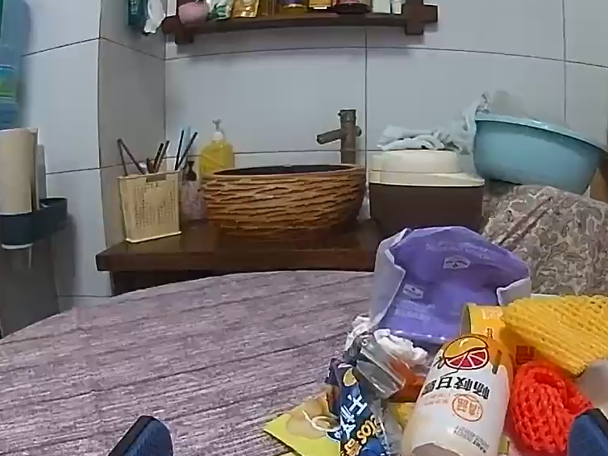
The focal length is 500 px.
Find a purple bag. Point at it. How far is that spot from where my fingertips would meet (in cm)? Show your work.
Where the fingertips would meet: pixel (369, 405), depth ≈ 13.1 cm
Purple bag: pixel (433, 271), depth ≈ 47.2 cm
Ahead = object depth - fingertip depth = 47.2 - 13.1 = 34.1 cm
Right of the fingertips ≈ 6.0 cm
Down from the fingertips ≈ -3.9 cm
Straight-line distance = √(ahead² + right² + down²) = √(34.1² + 6.0² + (-3.9)²) = 34.8 cm
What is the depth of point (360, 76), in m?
1.305
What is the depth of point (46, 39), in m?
0.863
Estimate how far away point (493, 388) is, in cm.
30.7
